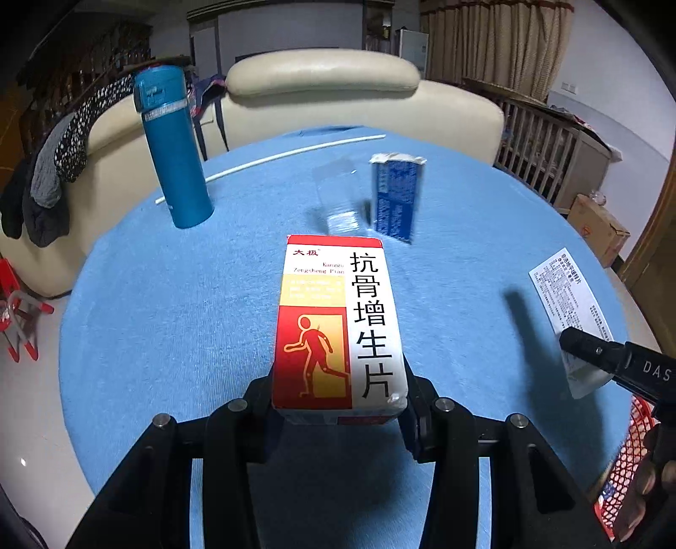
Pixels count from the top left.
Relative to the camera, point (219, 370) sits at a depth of 18.2 centimeters.
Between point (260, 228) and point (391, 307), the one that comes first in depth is point (391, 307).
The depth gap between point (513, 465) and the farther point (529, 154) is 136.6 centimeters.
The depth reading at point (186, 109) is 21.9 centimeters.
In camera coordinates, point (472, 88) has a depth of 174.9 centimeters.
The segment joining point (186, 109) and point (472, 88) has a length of 281.6 centimeters.
